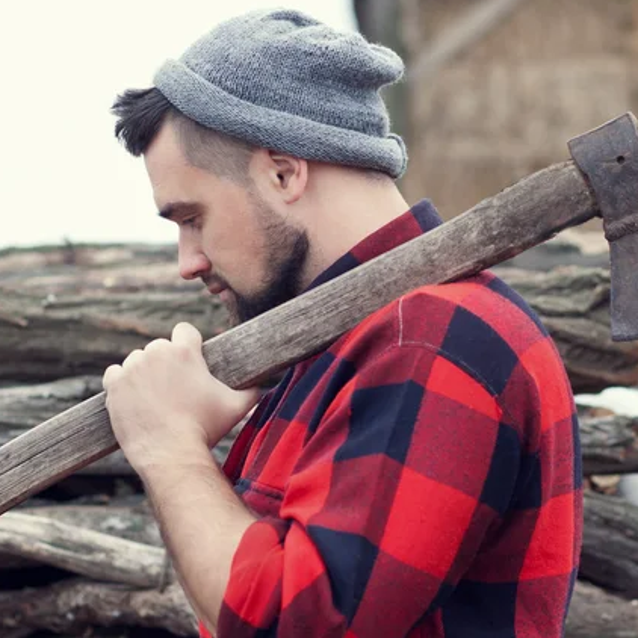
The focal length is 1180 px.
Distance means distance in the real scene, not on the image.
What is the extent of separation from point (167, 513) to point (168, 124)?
29.2 inches

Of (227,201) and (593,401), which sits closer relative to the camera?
(227,201)

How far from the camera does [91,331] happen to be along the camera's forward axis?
4.17m

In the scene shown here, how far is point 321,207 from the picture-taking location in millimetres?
2106

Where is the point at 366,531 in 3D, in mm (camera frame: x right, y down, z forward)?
(65, 290, 1614)

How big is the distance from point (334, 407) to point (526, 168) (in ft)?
26.6

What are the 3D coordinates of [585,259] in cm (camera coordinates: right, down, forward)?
(119, -27, 528)

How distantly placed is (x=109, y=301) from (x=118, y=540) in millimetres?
1085

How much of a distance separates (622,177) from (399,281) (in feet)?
1.32

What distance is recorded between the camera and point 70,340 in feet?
13.7

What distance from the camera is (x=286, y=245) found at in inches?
82.9

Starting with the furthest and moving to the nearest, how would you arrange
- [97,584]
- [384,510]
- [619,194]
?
[97,584]
[619,194]
[384,510]

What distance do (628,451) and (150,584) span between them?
60.4 inches

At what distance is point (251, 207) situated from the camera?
6.83 feet

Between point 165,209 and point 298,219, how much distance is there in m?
0.25

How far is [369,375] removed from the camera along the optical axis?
1.71m

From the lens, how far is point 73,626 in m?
3.58

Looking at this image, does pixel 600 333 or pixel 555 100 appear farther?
pixel 555 100

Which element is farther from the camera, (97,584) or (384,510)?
(97,584)

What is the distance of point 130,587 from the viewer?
11.4 ft

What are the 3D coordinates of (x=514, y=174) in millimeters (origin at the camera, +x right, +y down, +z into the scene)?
(1581, -1166, 9590)

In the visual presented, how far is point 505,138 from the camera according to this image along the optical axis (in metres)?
9.53

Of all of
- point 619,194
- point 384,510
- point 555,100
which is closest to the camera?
point 384,510
